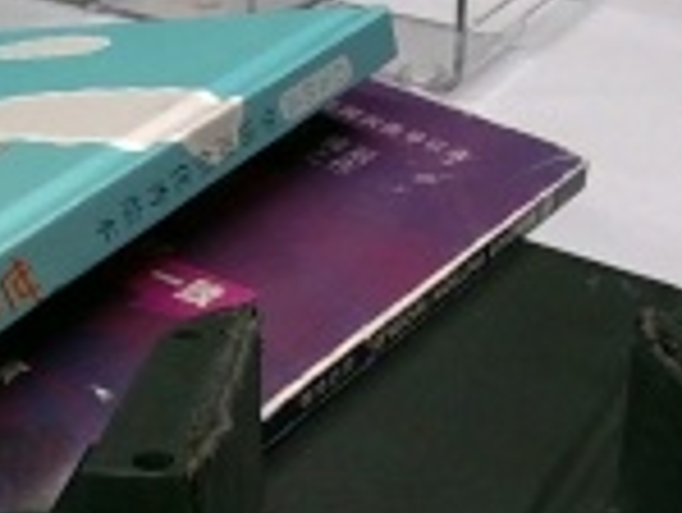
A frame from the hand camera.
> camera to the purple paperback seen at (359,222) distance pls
17.5 centimeters
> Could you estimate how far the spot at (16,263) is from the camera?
13.1 centimeters
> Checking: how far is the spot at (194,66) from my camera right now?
18.4 centimeters
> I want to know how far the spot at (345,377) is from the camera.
14.9 centimeters
